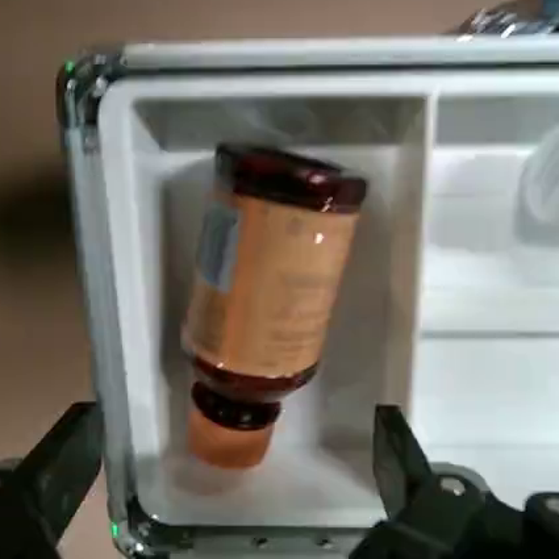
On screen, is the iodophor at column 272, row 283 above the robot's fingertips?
yes
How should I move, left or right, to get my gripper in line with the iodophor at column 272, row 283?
right
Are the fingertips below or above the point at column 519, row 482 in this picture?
above
